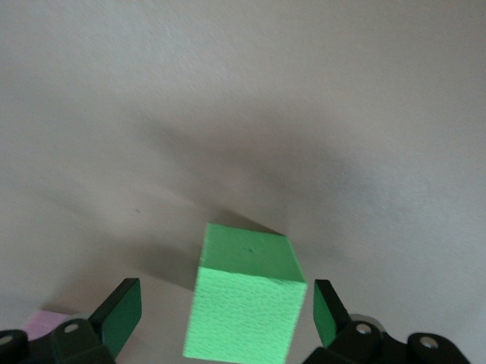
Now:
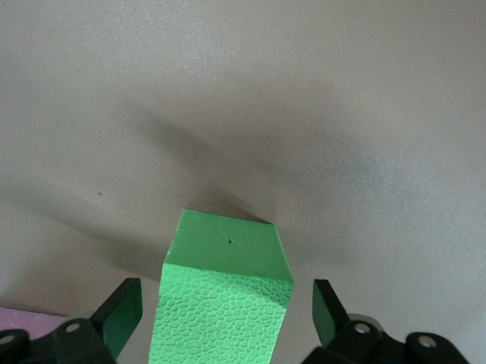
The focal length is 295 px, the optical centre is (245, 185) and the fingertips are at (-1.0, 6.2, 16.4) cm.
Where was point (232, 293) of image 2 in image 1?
[255, 292]
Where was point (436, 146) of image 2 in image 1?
[425, 167]
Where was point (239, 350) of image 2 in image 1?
[260, 343]
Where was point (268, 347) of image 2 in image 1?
[285, 340]
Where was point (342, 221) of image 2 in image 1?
[346, 233]
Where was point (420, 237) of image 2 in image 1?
[416, 247]
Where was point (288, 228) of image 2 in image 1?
[299, 239]
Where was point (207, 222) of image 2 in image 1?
[230, 234]
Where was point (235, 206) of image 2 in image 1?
[253, 221]
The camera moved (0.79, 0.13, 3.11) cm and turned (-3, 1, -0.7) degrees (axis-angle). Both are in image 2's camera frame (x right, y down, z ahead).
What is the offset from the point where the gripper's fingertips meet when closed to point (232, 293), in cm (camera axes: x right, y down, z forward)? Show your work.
Same point in image 1: (255, 292)
Lens distortion: small
Corrected for the turn = (255, 292) rotated by (3, -1, 0.7) degrees = (249, 275)
Shift in y = 275 - 293 = -18 px
Pixels from centre = 275 - 185 = 90 px
Depth = (focal length * move down - pixels from centre * move ahead) / shift = (295 * 0.13 - 90 * 3.11) / (-18) = (38.35 - 279.9) / (-18) = -241.55 / (-18) = 13.4 cm
Right of the camera = (x - centre x) * depth / focal length = (232 - 245) * 13.4 / 295 = -0.6 cm
Down from the camera = (y - centre y) * depth / focal length = (293 - 185) * 13.4 / 295 = 4.9 cm
Offset = (right, down, depth) - fingertips = (-0.6, 4.9, 13.4) - (-1.0, 6.2, 16.4) = (0.4, -1.3, -3.0) cm
Between the fingers? maybe
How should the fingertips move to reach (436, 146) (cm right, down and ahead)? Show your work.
Same point in image 1: (425, 167)
Lens distortion: small
Corrected for the turn = (425, 167) rotated by (3, -1, 0.7) degrees = (419, 154)
Shift in x = 419 - 436 = -17 px
Pixels from centre = 419 - 245 = 174 px
Depth = (focal length * move right - pixels from centre * move ahead) / shift = (295 * 0.79 - 174 * 3.11) / (-17) = (233.05 - 541.14) / (-17) = -308.09 / (-17) = 18.1 cm
Right of the camera = (x - centre x) * depth / focal length = (436 - 245) * 18.1 / 295 = 11.7 cm
Down from the camera = (y - centre y) * depth / focal length = (146 - 185) * 18.1 / 295 = -2.4 cm
Offset = (right, down, depth) - fingertips = (11.7, -2.4, 18.1) - (-1.0, 6.2, 16.4) = (12.7, -8.6, 1.7) cm
Between the fingers? no
